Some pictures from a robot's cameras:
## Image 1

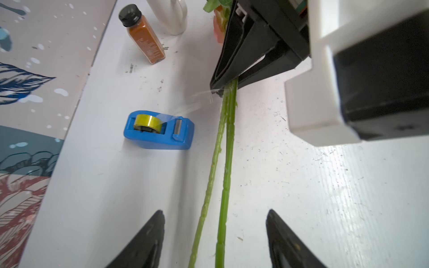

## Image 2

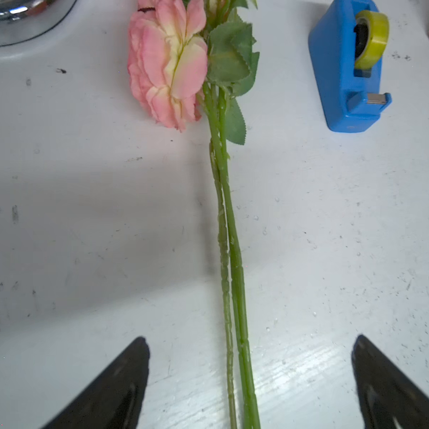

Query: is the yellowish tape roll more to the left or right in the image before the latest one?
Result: left
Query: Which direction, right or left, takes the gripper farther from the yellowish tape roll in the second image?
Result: left
